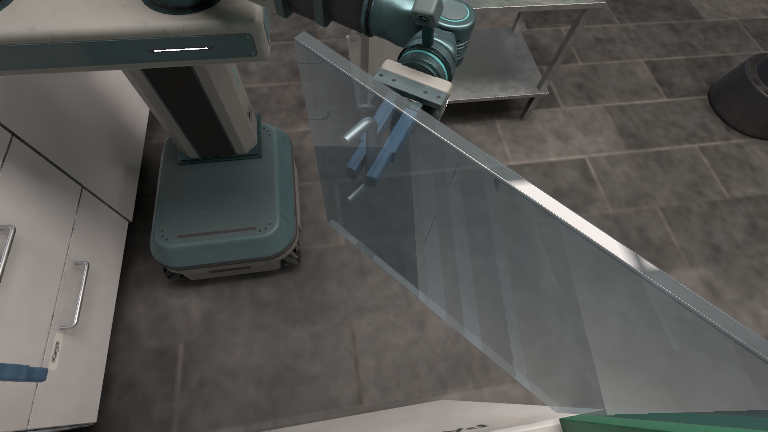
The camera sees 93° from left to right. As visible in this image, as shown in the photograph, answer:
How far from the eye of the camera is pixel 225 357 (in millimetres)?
1264

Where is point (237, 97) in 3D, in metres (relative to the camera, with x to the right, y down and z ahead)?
(-0.445, -0.360, 1.113)

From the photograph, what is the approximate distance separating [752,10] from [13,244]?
379.7cm

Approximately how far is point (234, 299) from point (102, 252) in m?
0.43

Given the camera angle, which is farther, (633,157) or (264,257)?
(633,157)

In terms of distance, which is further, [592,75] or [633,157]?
[592,75]

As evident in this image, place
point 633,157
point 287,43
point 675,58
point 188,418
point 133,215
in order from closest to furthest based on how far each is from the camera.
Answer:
point 188,418, point 133,215, point 633,157, point 287,43, point 675,58

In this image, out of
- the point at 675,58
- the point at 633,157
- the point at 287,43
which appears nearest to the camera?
the point at 633,157

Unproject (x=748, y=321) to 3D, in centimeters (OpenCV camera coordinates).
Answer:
(142.6, 41.3, 143.4)

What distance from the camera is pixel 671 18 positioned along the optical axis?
2250 mm

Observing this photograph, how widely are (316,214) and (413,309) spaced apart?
55.0cm

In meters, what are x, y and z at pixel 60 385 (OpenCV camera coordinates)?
(-0.832, 0.436, 0.943)

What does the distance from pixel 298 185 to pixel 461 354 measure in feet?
3.08

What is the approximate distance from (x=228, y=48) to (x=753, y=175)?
2.32 metres

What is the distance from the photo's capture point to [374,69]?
1.63 meters

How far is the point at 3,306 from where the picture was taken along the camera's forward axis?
0.81 meters

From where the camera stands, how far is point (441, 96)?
0.39 metres

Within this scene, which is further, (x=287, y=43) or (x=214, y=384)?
(x=287, y=43)

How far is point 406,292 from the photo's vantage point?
1402 millimetres

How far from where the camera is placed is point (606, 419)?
0.33 metres

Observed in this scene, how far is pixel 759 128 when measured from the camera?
1.80 m

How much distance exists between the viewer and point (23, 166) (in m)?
0.91

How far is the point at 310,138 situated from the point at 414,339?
3.249 ft
